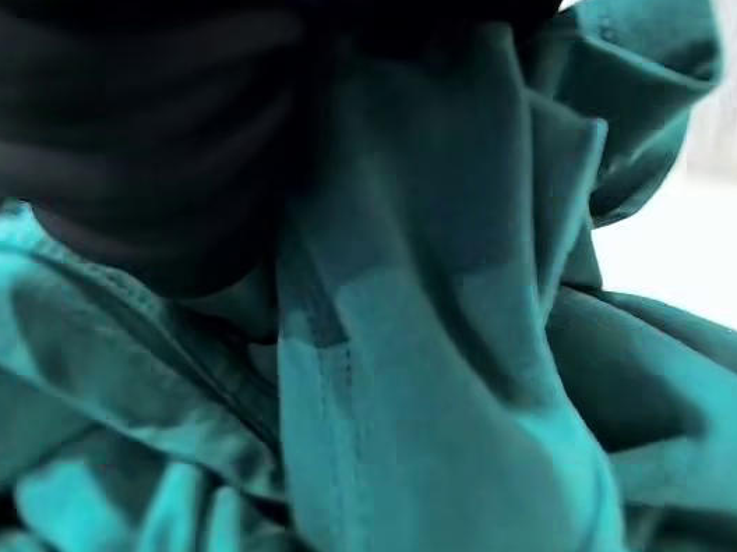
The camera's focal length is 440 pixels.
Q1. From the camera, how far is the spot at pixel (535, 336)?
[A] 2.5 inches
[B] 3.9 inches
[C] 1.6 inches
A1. A

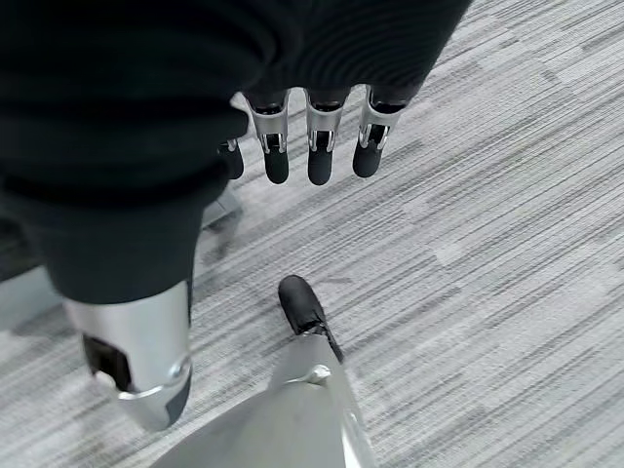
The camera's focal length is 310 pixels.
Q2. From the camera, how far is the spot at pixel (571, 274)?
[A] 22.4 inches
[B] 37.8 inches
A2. A

